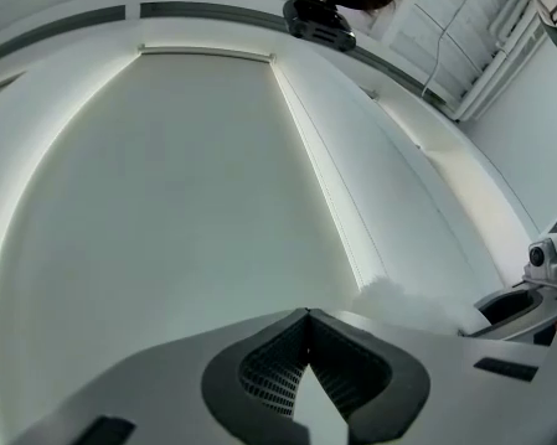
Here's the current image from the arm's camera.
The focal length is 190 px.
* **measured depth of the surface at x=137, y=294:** 239 mm
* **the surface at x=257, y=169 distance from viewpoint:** 428 mm
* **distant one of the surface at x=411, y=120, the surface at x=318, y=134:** the surface at x=411, y=120
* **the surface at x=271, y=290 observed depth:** 290 mm
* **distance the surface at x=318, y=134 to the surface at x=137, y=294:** 529 mm
